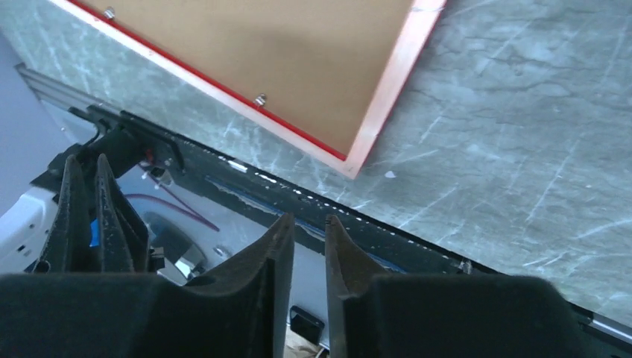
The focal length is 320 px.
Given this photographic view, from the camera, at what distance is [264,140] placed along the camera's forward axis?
1.201 feet

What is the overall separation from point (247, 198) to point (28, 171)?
1.769 ft

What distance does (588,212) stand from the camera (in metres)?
0.230

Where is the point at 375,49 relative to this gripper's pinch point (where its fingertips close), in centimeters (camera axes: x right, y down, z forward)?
(4.4, -10.9, 7.9)

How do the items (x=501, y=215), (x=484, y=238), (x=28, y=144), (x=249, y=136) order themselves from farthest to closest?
(x=28, y=144) → (x=249, y=136) → (x=484, y=238) → (x=501, y=215)

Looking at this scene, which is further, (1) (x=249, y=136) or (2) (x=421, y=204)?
(1) (x=249, y=136)

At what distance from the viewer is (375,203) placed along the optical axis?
0.341 meters

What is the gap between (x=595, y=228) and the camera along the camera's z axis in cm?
23.5

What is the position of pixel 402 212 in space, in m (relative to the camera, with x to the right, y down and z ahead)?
(0.082, 0.035, 0.328)

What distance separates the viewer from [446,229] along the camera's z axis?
31.3cm

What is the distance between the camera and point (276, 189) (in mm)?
419

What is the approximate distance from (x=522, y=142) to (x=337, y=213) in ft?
0.707

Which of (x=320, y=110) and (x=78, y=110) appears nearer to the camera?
(x=320, y=110)

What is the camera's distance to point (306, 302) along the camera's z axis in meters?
0.646

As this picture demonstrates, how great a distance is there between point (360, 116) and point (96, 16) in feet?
1.023

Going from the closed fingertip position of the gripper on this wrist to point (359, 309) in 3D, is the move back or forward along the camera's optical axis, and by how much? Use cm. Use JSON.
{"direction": "back", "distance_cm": 10.5}

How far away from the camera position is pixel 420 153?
0.884ft

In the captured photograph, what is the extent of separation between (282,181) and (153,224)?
1.943 ft

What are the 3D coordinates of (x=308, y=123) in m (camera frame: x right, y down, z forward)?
(-0.012, -0.051, 0.308)

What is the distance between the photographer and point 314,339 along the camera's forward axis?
26.96 inches

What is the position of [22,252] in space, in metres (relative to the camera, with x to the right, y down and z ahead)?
(-0.359, 0.090, 0.384)

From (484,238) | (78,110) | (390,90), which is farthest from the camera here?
(78,110)

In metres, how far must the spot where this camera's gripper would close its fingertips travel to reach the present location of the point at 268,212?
0.323

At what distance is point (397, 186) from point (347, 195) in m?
0.065

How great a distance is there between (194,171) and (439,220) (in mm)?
370

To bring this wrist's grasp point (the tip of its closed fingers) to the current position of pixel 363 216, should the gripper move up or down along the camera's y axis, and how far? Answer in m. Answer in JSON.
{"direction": "down", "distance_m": 0.026}

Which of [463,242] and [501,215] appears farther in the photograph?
[463,242]
